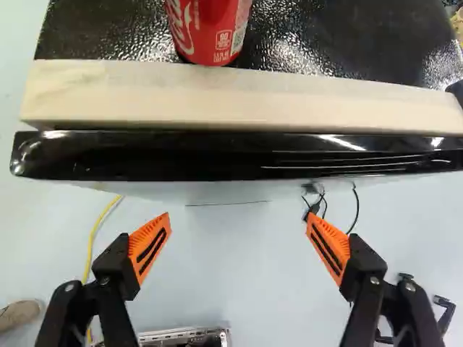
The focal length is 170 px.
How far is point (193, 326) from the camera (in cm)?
79.8
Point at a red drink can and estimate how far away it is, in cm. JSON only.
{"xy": [211, 30], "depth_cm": 11.9}
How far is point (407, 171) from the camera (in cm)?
18.0
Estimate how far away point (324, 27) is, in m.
0.185
